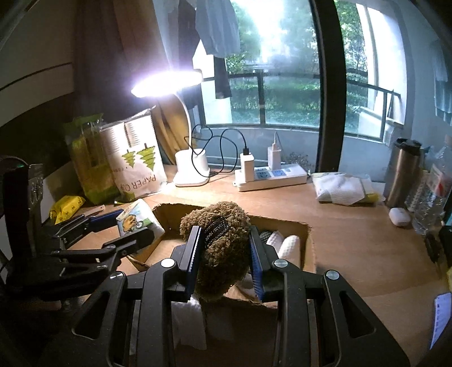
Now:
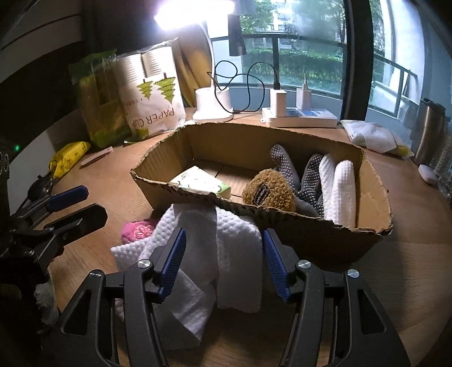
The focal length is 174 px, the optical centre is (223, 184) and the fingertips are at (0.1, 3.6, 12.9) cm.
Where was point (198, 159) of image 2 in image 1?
[174, 229]
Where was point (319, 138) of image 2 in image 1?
[268, 219]
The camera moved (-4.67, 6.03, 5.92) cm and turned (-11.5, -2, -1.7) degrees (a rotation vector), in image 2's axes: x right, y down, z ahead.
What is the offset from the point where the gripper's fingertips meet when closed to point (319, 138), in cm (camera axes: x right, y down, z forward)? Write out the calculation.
Match in image 1: (268, 219)
Lens distortion: too large to triangulate
Depth ~ 18.6 cm
Right of the camera ~ 11.9 cm
Down from the camera ~ -5.7 cm
From the fingertips = (right, down, depth) - fingertips = (11.9, -5.7, 18.6) - (0.1, 3.6, 12.9) = (11.8, -9.3, 5.7) cm
If I closed now, would that point be between the fingertips? no
